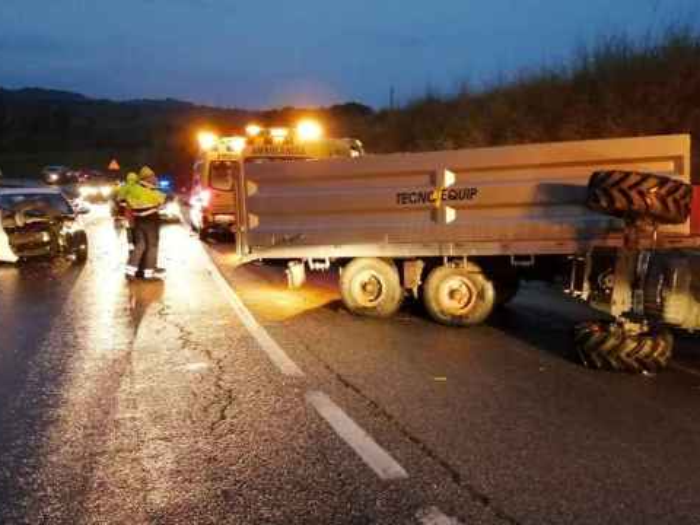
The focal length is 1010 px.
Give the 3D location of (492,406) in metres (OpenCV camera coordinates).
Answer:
(0.97, 0.98, 6.88)

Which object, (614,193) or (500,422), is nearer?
(500,422)

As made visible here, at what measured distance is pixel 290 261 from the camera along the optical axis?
11756 millimetres

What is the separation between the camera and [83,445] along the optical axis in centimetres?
607

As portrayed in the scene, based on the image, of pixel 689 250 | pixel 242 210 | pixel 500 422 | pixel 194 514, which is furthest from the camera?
pixel 242 210

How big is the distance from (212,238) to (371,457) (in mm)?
17112

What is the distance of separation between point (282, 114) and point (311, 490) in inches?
2919

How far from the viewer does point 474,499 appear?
4.94 meters

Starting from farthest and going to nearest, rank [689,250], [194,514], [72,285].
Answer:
1. [72,285]
2. [689,250]
3. [194,514]

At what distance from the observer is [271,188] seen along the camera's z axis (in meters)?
11.5

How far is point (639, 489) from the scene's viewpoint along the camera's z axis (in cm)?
507

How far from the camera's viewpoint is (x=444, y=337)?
9738 millimetres

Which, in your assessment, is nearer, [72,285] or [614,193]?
[614,193]

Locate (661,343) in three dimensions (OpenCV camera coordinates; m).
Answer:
(2.41, 0.63, 7.78)

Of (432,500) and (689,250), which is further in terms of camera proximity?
(689,250)

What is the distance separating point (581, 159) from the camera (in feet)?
31.1

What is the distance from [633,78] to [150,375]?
1630 centimetres

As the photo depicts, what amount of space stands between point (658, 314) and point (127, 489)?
438 centimetres

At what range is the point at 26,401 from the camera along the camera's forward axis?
7.23 m

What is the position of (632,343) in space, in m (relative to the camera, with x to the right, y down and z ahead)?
(2.19, 0.63, 7.81)

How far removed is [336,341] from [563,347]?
83.0 inches

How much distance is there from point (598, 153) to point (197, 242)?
547 inches

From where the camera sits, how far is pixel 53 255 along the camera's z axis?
18.6m
